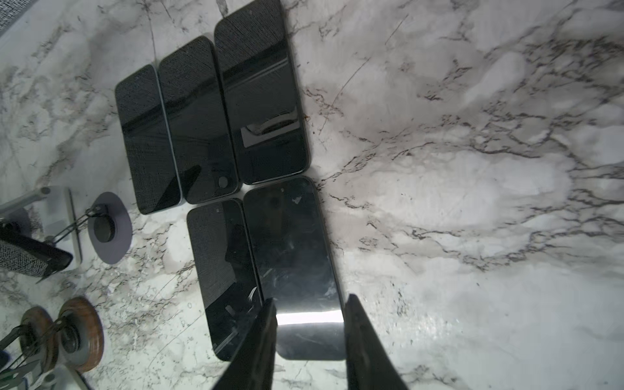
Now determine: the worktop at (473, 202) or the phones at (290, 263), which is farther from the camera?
That would be the phones.

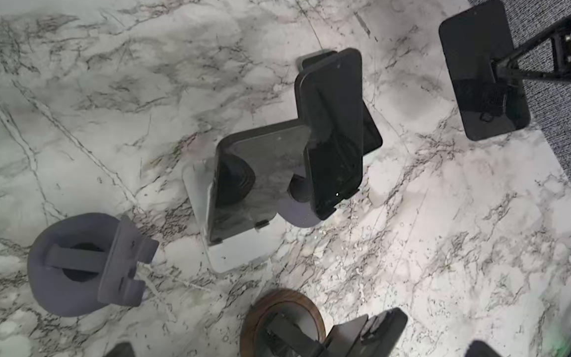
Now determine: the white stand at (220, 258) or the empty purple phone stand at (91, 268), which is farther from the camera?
That would be the white stand.

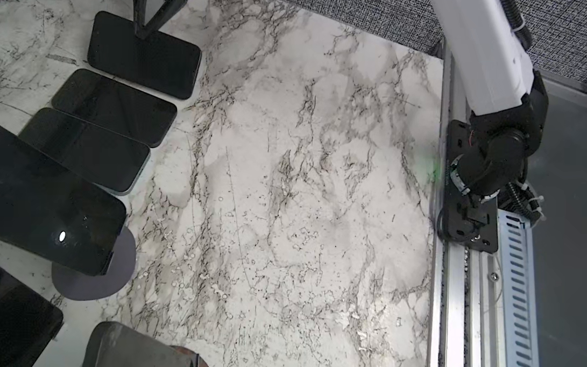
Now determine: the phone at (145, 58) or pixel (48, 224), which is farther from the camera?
That would be the phone at (145, 58).

